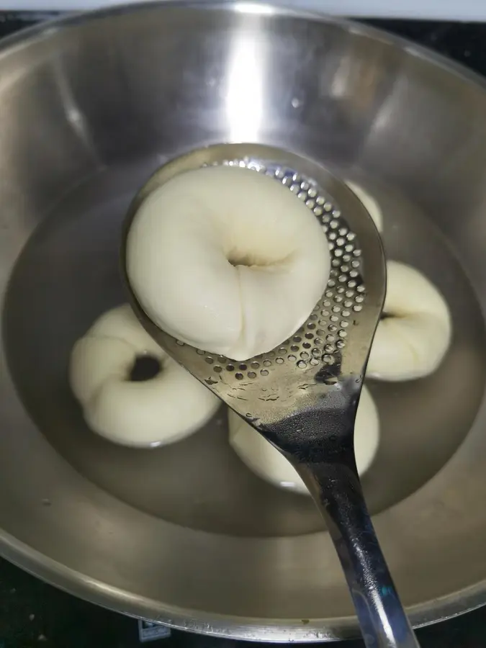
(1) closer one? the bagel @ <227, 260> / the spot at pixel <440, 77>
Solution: bagel @ <227, 260>
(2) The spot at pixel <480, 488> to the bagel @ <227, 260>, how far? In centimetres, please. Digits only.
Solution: 16.9
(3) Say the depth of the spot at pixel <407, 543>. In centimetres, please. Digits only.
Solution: 40.5
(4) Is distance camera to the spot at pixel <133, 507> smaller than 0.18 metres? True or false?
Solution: False
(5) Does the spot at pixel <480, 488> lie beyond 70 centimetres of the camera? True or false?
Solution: False
